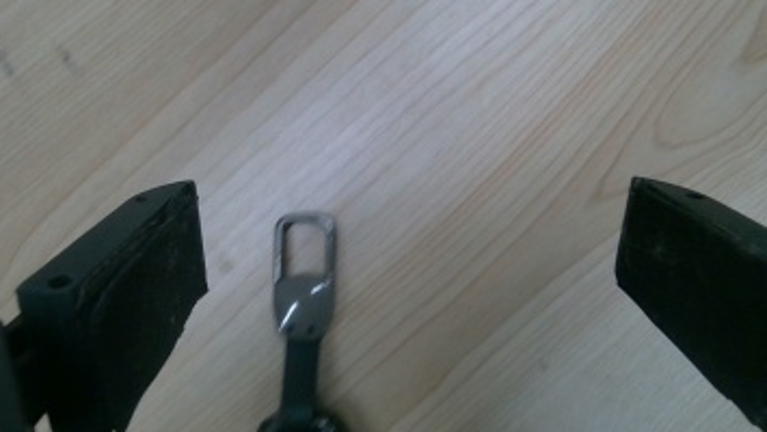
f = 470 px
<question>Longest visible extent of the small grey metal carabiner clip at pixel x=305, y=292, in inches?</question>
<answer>Approximately 1.7 in.</answer>
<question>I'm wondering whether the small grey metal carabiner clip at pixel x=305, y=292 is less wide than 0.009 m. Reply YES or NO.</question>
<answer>NO</answer>
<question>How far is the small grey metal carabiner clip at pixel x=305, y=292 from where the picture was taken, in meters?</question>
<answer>I'd say 0.163 m.</answer>
